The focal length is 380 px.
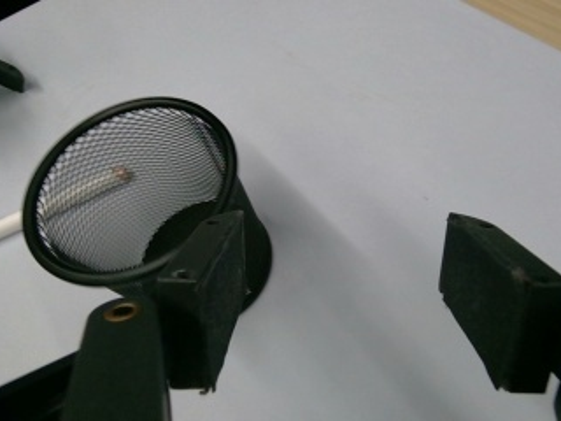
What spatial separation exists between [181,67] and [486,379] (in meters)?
0.323

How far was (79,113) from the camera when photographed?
330 mm

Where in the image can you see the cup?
[137, 202]

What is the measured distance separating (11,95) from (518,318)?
0.424 meters

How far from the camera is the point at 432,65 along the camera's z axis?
29.8cm

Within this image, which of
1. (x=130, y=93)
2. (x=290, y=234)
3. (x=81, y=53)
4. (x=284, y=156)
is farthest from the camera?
(x=81, y=53)

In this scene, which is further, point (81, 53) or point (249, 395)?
point (81, 53)

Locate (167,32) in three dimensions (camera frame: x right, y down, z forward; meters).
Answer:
(-0.106, -0.168, 0.365)

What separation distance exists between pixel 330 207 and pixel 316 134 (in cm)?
6.3

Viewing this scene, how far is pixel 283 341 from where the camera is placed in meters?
0.216

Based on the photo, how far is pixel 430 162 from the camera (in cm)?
25.6

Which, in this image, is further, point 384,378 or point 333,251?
point 333,251

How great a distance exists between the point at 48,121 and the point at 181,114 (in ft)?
0.666

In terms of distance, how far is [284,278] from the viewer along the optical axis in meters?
0.233

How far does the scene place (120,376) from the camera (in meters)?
0.055

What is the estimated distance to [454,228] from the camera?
92 millimetres

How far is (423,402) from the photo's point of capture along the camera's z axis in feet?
0.622

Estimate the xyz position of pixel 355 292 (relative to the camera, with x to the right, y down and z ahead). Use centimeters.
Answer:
(4.4, 4.8, 22.2)
